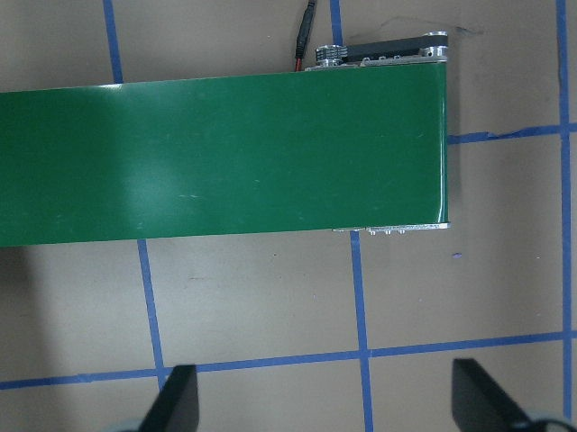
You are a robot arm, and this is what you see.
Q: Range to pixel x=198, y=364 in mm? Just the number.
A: 505
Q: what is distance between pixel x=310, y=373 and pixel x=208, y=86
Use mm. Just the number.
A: 348
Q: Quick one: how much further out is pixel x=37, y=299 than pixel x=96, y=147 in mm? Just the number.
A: 89
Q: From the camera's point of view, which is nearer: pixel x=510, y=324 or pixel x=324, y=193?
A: pixel x=324, y=193
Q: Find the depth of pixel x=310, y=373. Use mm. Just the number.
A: 504
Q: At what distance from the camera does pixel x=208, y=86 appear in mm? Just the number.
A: 396
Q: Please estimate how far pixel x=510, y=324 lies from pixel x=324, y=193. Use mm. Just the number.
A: 286
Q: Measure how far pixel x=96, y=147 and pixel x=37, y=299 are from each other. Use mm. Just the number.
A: 221
